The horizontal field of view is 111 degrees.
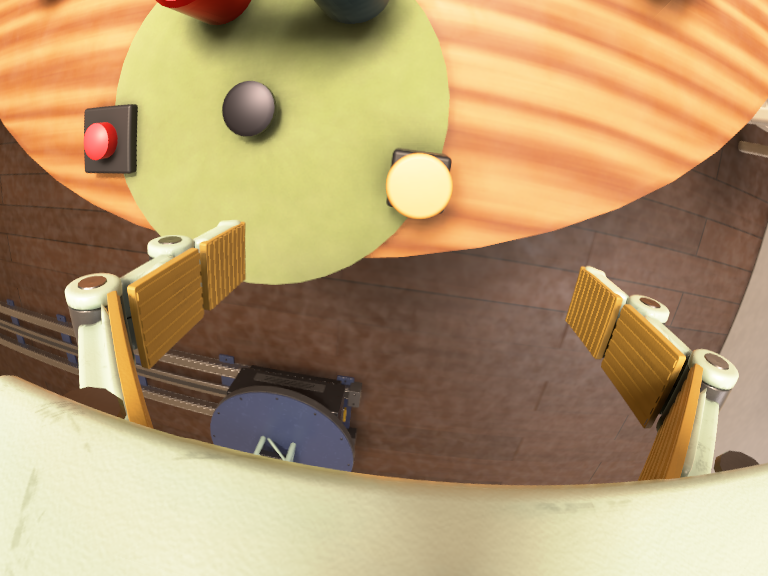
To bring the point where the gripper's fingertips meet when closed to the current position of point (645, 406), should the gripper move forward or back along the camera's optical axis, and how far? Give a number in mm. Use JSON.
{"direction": "back", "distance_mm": 80}

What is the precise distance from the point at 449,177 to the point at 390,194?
4.7cm

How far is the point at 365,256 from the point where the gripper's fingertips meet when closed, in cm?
20.2

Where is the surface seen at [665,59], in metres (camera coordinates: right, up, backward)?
(0.288, 0.234, -0.285)

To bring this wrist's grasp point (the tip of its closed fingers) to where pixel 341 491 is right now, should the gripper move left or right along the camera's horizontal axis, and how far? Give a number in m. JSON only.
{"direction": "left", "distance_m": 0.018}

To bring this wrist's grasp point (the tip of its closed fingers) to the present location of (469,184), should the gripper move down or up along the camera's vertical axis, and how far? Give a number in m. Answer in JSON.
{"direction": "up", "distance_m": 0.089}

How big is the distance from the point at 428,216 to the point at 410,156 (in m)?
0.049

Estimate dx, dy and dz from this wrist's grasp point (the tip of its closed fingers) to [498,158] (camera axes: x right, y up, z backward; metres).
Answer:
(0.093, 0.112, -0.147)

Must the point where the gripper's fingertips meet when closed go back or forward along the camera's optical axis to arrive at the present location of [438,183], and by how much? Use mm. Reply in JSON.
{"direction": "forward", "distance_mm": 93}

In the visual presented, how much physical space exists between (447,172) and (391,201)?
0.160ft

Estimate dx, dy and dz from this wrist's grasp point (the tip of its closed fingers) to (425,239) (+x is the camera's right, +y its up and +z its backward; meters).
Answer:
(0.026, 0.039, -0.183)

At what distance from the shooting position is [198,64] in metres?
0.316

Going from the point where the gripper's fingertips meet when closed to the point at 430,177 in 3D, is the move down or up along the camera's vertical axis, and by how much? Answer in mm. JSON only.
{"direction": "up", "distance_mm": 75}

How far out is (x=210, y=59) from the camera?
1.031ft

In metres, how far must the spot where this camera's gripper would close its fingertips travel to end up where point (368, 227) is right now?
0.182

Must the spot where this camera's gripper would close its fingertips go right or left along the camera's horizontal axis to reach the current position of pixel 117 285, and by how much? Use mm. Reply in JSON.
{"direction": "left", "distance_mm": 101}

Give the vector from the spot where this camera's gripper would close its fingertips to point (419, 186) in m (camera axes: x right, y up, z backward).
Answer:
(0.013, 0.069, -0.095)

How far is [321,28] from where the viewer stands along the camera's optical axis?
0.987 ft

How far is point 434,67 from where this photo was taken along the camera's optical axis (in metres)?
0.311

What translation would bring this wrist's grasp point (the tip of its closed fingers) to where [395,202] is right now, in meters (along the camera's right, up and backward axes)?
(-0.005, 0.057, -0.101)
